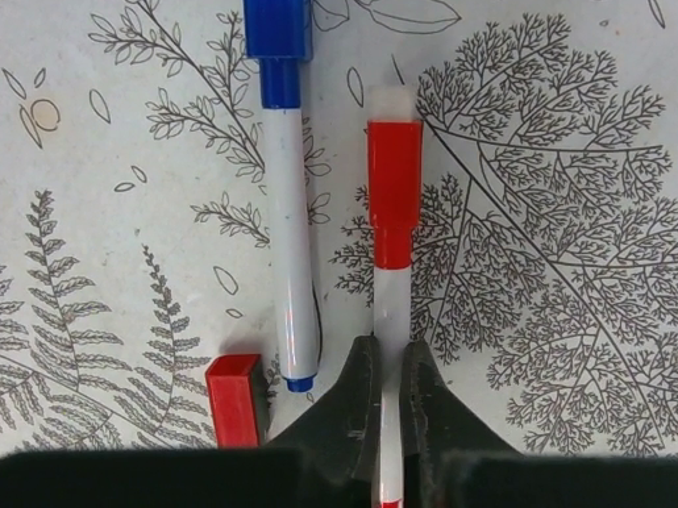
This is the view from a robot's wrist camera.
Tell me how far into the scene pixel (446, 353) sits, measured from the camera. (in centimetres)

approx. 14.9 centimetres

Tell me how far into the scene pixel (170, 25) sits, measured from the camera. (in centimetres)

approx. 13.9 centimetres

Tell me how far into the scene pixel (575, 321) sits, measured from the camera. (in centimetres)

approx. 14.2 centimetres

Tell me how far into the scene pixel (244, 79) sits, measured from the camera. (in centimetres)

approx. 13.9 centimetres

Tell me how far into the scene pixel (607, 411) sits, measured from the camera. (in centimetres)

approx. 14.7 centimetres

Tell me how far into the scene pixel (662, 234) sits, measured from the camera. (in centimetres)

approx. 13.4 centimetres

